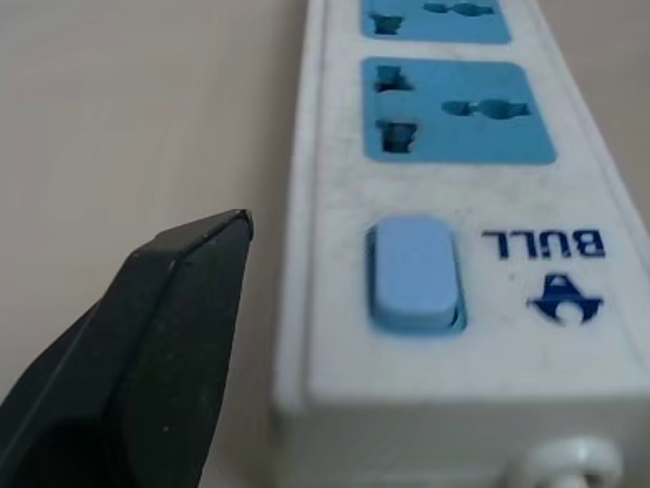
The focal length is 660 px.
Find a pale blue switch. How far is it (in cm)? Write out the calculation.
Pixel: (418, 297)
Endpoints: (372, 274), (458, 274)
Span in the image = 458 - 372 = 86 px
True span ≈ 1.2 cm
Depth = focal length * true span / span in the image = 660 * 1.2 / 86 = 9.2 cm
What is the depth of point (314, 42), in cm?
13.9
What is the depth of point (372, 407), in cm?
7.8
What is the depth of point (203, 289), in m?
0.08
